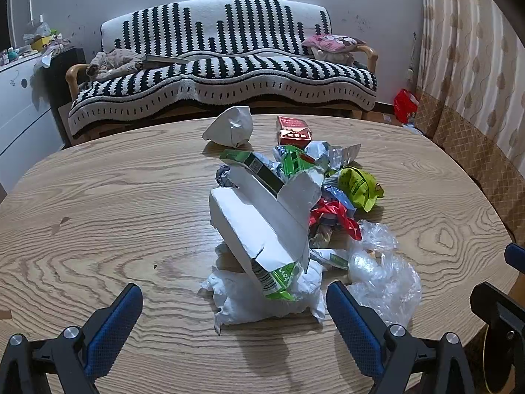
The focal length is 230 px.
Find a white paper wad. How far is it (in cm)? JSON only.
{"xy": [231, 128], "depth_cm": 34.3}
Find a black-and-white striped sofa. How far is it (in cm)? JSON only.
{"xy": [224, 73], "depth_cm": 86.9}
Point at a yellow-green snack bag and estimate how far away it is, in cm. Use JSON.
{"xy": [359, 186], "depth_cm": 23.7}
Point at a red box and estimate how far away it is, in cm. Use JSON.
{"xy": [292, 130], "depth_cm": 37.5}
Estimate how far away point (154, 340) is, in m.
0.175
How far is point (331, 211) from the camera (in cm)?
20.6
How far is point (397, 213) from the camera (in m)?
0.264
